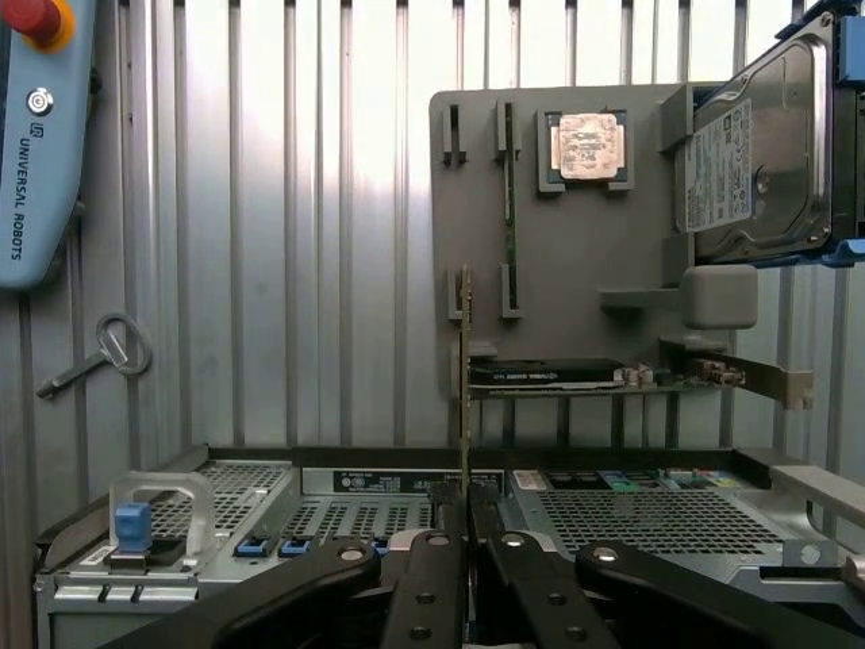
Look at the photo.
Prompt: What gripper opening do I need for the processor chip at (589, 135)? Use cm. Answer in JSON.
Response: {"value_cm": 4.3}

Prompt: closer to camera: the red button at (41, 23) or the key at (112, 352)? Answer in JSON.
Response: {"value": "red button"}

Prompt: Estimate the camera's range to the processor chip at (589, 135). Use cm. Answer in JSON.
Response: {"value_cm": 35.1}

